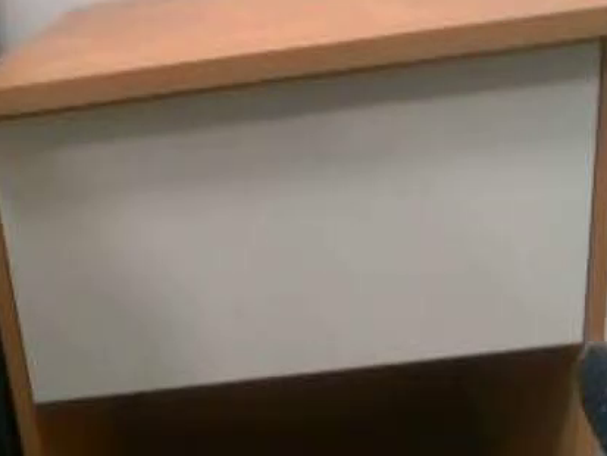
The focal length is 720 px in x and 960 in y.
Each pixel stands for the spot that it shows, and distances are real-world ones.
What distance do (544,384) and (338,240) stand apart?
22.6cm

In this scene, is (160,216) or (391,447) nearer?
(160,216)

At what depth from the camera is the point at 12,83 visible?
0.418 metres

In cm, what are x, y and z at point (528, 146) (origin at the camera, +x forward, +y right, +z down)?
(45.5, 13.4, -3.5)

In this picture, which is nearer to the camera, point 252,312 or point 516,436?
point 252,312

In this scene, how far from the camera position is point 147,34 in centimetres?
51.3

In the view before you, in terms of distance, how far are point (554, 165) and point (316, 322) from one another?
0.534 ft

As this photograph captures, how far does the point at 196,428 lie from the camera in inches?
32.43

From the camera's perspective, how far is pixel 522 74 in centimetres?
44.3

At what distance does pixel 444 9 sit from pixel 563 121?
88 mm

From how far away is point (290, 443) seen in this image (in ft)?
2.627

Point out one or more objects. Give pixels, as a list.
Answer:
- table (291, 25)

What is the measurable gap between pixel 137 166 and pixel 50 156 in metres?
0.054

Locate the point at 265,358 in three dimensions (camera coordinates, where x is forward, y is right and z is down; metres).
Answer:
(0.479, -0.026, 0.066)

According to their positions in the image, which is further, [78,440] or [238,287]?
[78,440]

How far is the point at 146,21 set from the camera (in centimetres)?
57.3

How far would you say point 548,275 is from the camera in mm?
478

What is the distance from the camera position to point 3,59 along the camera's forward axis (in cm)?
49.5
